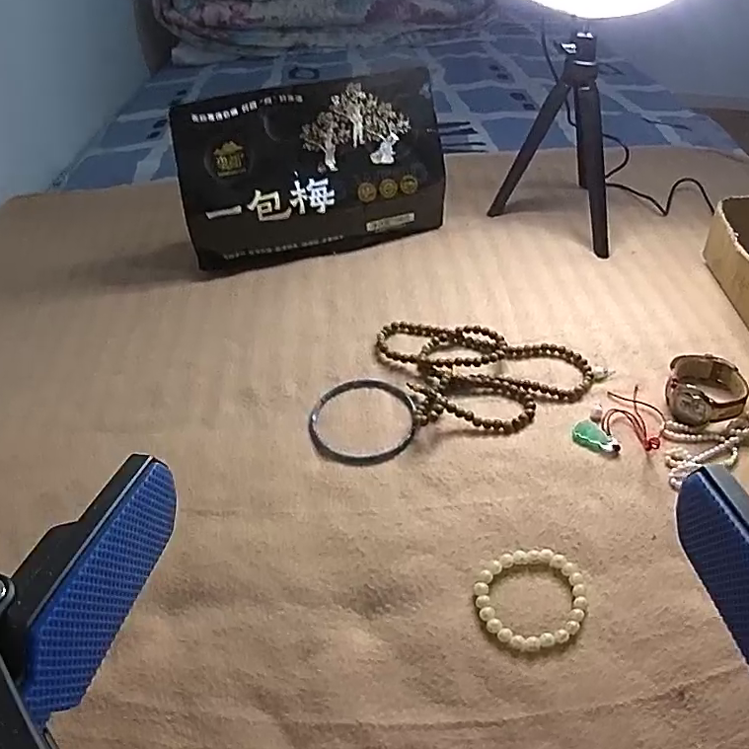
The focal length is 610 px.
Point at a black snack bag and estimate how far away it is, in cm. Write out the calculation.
Pixel: (327, 166)
Edge pixels: (181, 189), (440, 147)
Span in pixels = sqrt((440 - 181)^2 + (189 - 147)^2) = 262 px
Actual span: about 23.5 cm
Depth = focal length * actual span / span in pixels = 610 * 23.5 / 262 = 54.7 cm
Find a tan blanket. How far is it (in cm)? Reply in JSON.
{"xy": [305, 655], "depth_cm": 26.3}
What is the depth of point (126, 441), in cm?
37.0
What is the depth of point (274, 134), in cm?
50.1
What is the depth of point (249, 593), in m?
0.290
